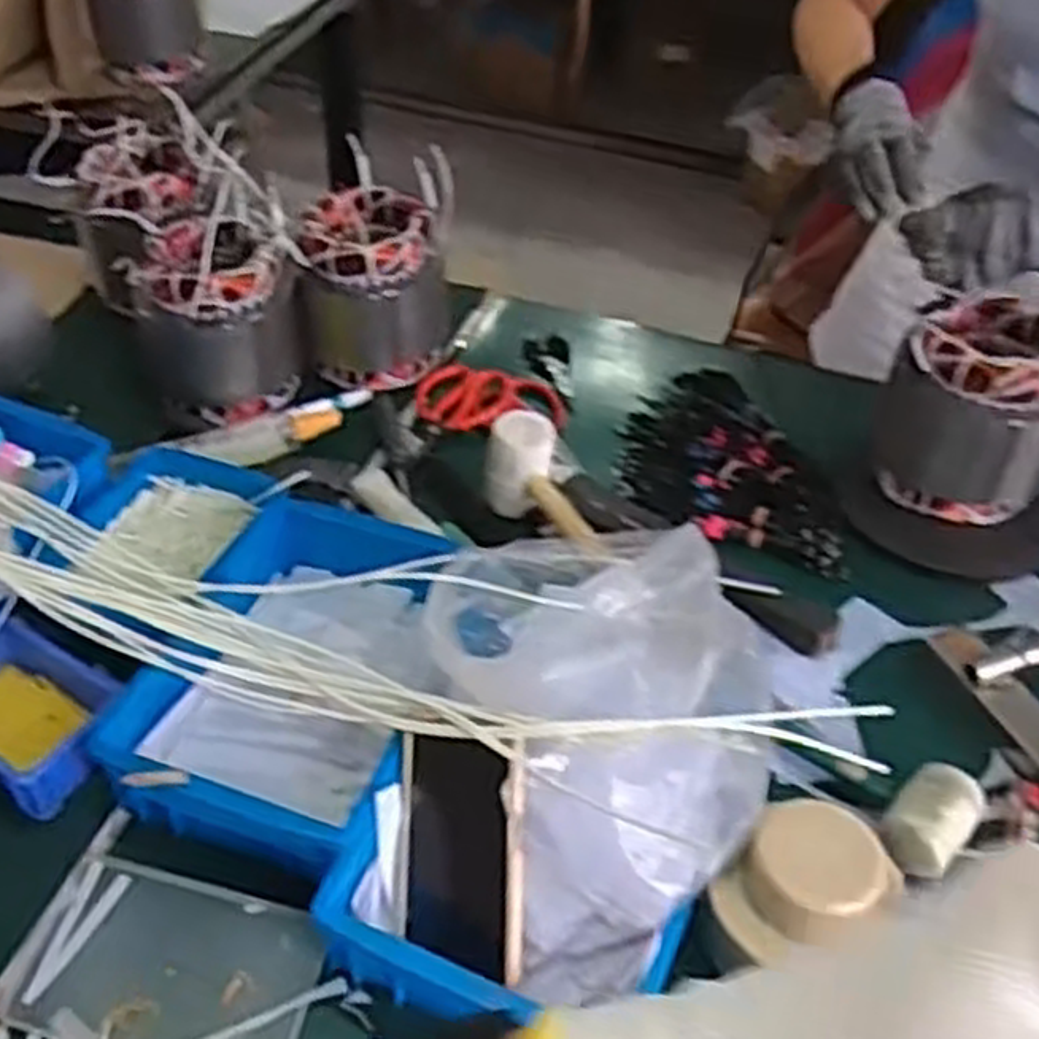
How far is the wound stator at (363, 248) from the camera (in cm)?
116.5
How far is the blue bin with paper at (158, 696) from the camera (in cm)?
86.8
